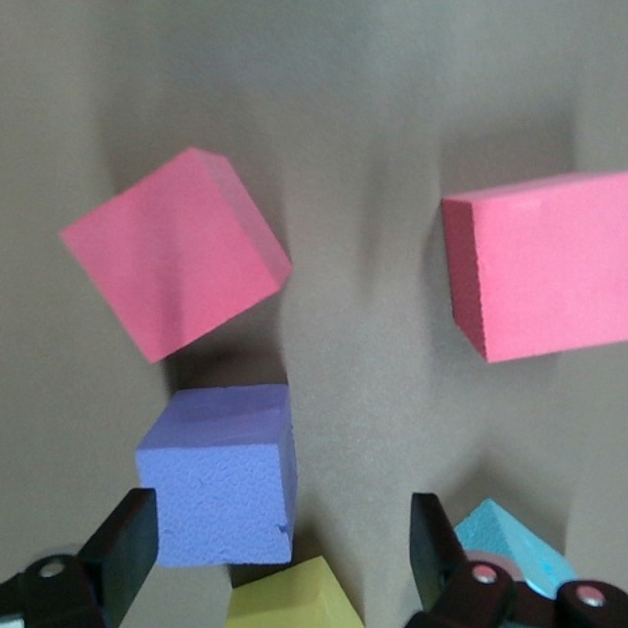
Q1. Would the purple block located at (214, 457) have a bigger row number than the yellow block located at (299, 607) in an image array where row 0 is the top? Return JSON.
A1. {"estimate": "no"}

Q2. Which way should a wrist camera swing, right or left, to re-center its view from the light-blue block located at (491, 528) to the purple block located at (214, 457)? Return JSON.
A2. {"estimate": "left"}

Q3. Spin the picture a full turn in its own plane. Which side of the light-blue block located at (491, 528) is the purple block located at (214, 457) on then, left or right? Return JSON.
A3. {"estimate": "left"}

